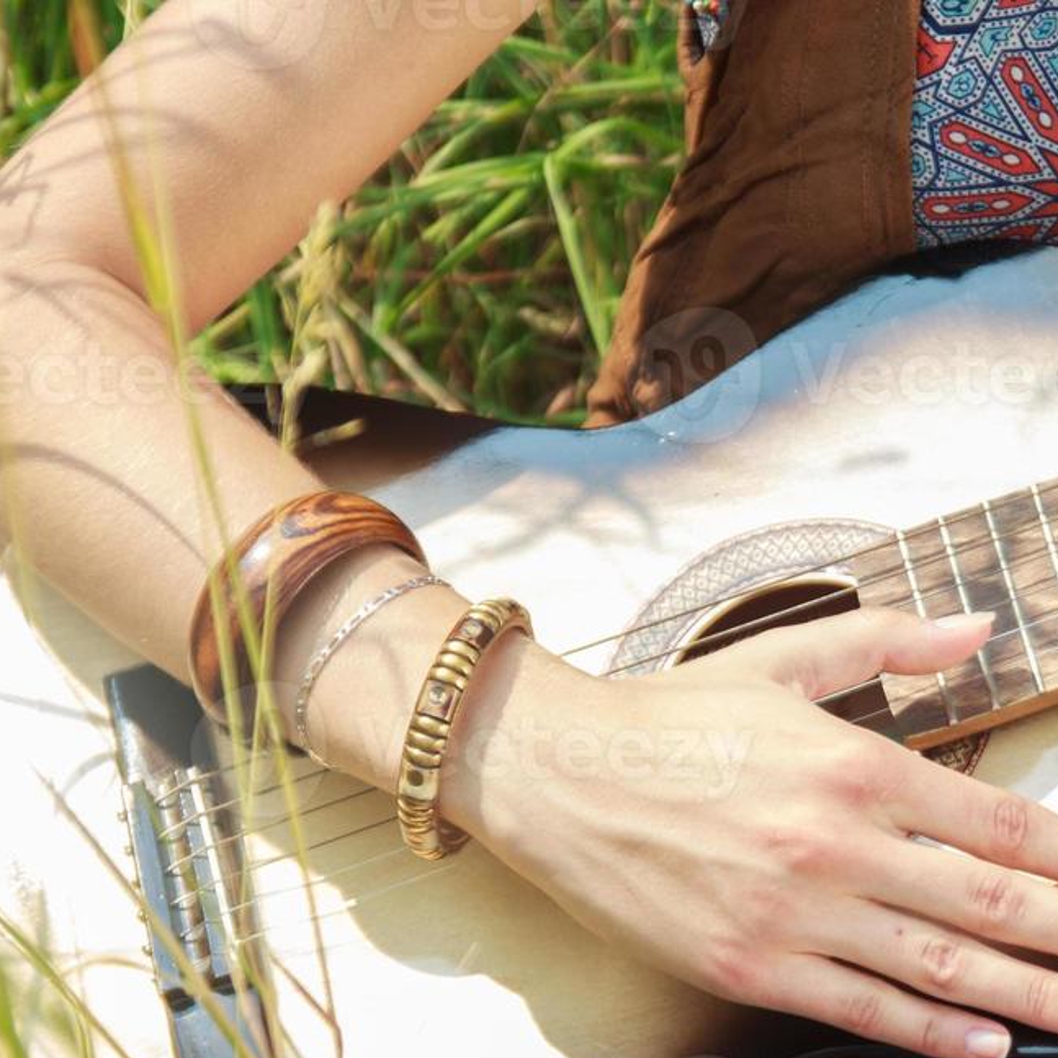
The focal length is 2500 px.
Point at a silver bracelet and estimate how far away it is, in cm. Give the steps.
Location: (340, 643)
Edge pixels: (290, 723), (421, 574)
Span in the image = √((421 - 290)² + (723 - 574)²) = 198 px
Real span ≈ 5.4 cm
Depth = focal length × real span / span in the image = 2500 × 5.4 / 198 = 68.2 cm
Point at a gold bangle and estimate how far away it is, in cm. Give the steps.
Location: (442, 723)
Edge pixels: (407, 849), (483, 602)
Span in the image = √((483 - 407)² + (849 - 602)²) = 258 px
Real span ≈ 6.9 cm
Depth = focal length × real span / span in the image = 2500 × 6.9 / 258 = 66.9 cm
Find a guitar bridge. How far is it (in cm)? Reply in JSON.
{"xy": [192, 910], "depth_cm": 70.1}
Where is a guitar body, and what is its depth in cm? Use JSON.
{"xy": [465, 937], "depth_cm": 70.0}
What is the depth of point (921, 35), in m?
0.724
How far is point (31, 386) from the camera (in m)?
0.696
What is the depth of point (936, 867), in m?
0.658
